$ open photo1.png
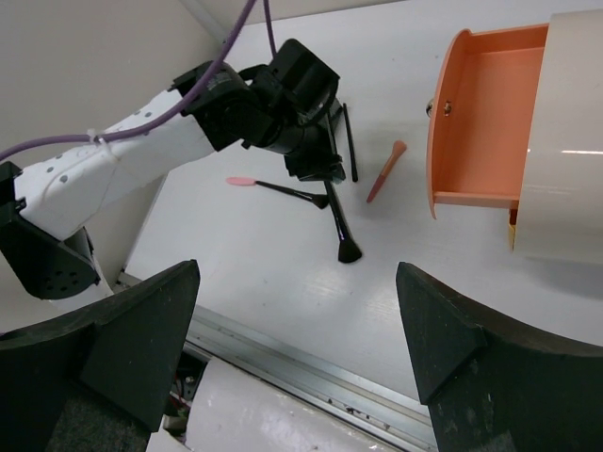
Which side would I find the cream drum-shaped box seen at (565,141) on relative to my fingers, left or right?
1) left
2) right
2
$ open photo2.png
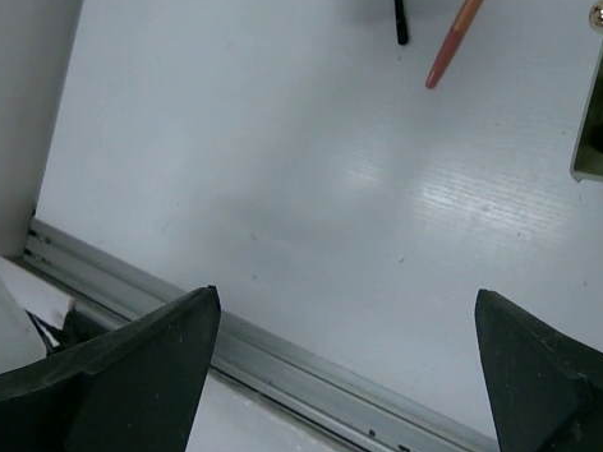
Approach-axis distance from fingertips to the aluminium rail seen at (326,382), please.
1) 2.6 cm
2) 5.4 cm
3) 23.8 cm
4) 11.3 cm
4
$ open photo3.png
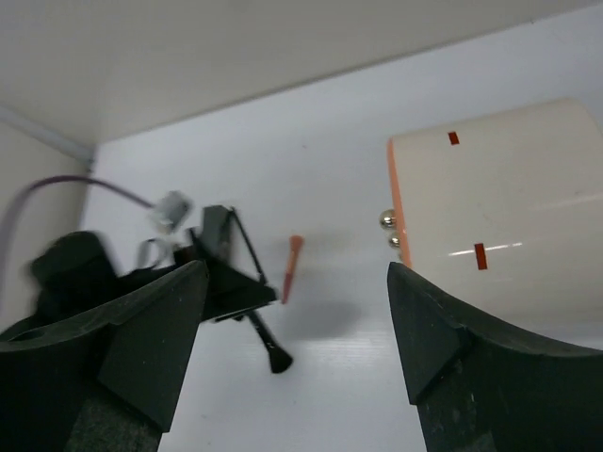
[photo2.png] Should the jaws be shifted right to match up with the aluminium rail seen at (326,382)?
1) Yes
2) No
2
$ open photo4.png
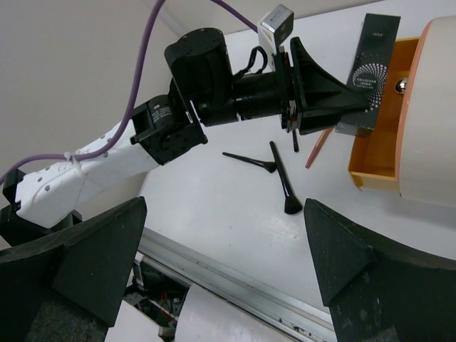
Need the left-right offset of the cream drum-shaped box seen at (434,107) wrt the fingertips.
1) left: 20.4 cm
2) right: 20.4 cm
2
